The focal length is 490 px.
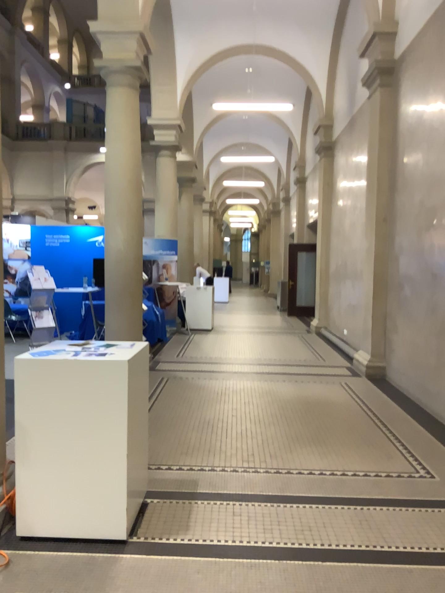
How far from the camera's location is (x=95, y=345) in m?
2.87

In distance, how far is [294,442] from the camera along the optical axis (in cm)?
412

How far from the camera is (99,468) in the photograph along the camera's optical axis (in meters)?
2.61

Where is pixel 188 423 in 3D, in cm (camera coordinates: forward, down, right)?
(453, 123, -31)

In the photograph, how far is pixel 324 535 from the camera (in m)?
2.74

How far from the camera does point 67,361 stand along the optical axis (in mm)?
2570

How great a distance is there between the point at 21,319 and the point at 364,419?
10.7ft

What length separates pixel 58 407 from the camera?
2596 mm

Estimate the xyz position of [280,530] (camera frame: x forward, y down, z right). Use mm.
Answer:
(2764, 1353, 331)

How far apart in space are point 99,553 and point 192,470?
3.73ft

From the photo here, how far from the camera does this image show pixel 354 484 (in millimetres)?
3383

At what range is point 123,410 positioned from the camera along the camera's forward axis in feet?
8.49

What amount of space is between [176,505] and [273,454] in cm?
110

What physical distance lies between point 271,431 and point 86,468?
215 cm

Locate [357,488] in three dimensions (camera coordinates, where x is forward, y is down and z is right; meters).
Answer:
(3.31, 1.34, 0.91)

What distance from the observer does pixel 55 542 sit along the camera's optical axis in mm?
2600
